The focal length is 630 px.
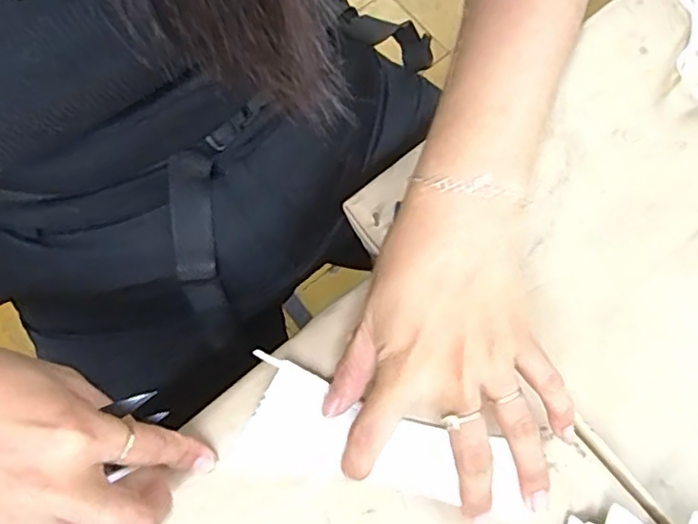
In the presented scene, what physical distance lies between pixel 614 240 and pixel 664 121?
9.2 centimetres

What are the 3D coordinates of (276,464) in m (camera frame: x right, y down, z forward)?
(-0.038, 0.107, 0.334)

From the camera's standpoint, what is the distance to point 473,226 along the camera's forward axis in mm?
283

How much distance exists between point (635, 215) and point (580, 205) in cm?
3.6

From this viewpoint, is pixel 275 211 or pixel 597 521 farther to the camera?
pixel 275 211

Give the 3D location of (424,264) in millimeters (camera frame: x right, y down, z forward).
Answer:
(35, 1, 284)

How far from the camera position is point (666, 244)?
0.388m

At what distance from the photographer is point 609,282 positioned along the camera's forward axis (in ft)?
1.248

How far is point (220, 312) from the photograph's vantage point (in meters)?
0.444

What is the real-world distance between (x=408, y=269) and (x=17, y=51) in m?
0.171

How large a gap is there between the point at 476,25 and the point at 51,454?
0.267 meters

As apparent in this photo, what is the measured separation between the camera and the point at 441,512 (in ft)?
1.056

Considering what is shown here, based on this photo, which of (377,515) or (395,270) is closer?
(395,270)

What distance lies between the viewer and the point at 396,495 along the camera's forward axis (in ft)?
1.069

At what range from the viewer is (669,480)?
34.8 centimetres

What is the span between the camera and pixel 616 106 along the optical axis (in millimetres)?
412

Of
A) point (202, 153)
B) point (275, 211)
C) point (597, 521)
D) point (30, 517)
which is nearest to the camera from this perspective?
point (30, 517)

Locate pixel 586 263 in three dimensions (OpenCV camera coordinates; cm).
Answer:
(14.8, 0.1, 38.4)

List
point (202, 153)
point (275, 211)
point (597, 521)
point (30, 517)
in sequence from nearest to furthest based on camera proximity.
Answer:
1. point (30, 517)
2. point (597, 521)
3. point (202, 153)
4. point (275, 211)

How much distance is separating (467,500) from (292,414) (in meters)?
0.100

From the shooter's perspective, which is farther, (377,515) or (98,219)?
(98,219)

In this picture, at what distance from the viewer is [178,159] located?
0.355m

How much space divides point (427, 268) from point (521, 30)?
4.60 inches
